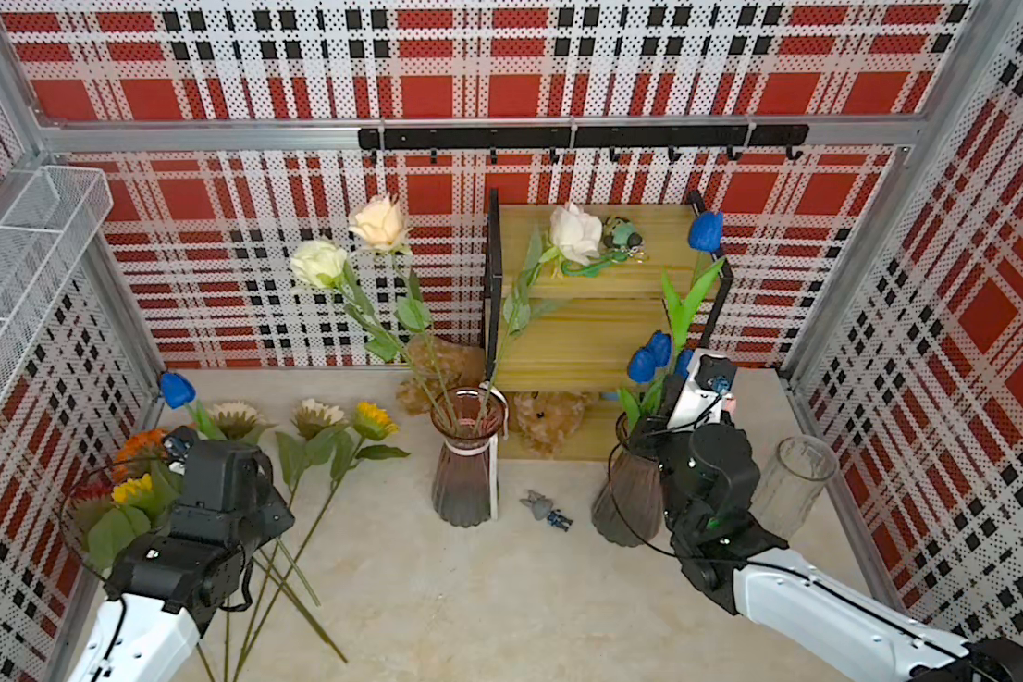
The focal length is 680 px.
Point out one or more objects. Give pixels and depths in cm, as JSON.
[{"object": "pale green rose", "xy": [321, 262], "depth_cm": 80.2}, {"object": "cream rose", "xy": [380, 220], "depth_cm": 77.8}, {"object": "red daisy flower", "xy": [87, 502], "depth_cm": 100.8}, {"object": "small yellow daisy", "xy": [145, 482], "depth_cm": 101.3}, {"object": "black hook rail", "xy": [673, 138], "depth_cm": 91.1}, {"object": "green toy with lanyard", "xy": [621, 241], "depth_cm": 89.4}]
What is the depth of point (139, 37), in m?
0.84
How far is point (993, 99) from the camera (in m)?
0.83
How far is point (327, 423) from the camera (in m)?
1.10
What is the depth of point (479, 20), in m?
0.82
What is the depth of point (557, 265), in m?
0.85
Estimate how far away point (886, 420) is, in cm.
104.1
